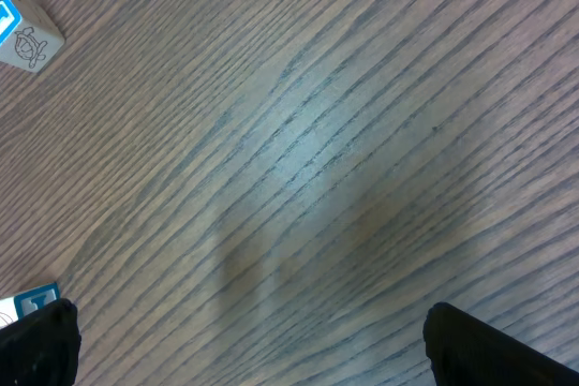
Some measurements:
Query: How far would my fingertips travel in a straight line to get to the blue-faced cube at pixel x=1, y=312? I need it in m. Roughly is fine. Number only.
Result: 0.18
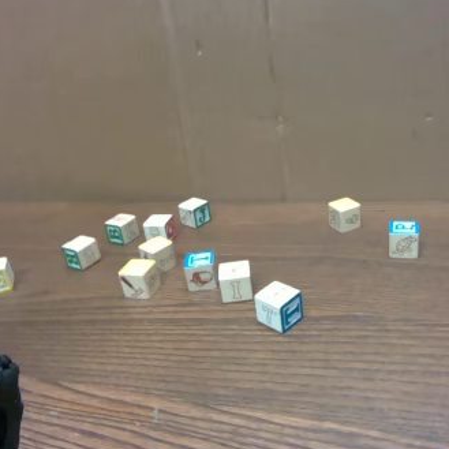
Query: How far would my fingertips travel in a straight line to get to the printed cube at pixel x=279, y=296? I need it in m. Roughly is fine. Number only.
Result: 0.30
